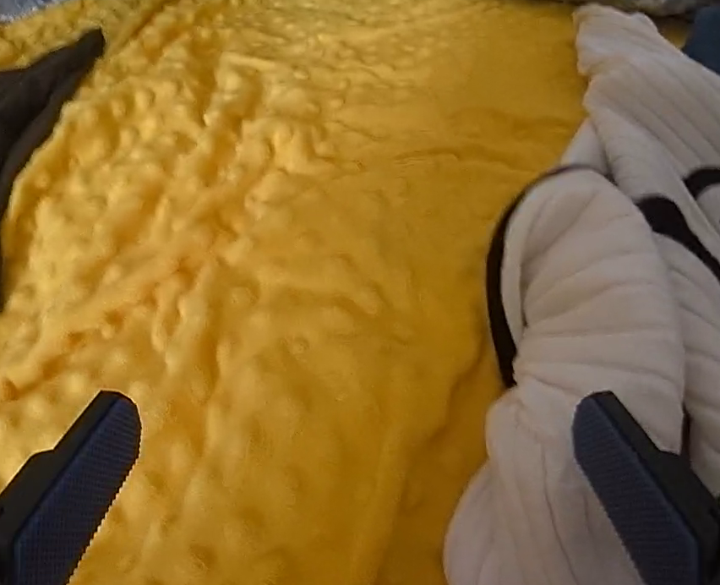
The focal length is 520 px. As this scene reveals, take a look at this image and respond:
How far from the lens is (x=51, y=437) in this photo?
162mm

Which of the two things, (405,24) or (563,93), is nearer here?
(563,93)

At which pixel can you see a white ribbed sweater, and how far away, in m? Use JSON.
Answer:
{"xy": [674, 311], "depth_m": 0.129}

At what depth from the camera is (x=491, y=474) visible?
0.475 feet

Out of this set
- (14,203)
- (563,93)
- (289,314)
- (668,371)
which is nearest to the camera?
(668,371)

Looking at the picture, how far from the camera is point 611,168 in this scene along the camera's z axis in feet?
0.672

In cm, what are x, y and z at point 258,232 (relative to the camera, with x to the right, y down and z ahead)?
(-4.4, -2.6, 22.2)

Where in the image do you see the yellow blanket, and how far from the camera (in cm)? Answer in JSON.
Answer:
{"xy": [252, 218], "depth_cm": 22.7}

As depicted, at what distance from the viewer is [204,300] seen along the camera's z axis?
0.200m

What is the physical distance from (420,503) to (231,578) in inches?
2.44

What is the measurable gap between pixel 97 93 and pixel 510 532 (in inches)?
12.51

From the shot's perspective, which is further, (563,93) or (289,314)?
(563,93)

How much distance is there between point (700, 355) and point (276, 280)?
156mm

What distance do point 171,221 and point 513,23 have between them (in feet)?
1.001

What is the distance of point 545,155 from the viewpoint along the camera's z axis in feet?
0.835

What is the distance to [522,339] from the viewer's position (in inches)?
6.10

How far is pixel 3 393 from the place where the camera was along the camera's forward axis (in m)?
0.176

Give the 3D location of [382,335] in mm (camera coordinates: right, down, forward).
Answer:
(8, 16, 189)

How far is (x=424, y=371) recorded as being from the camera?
0.179 m
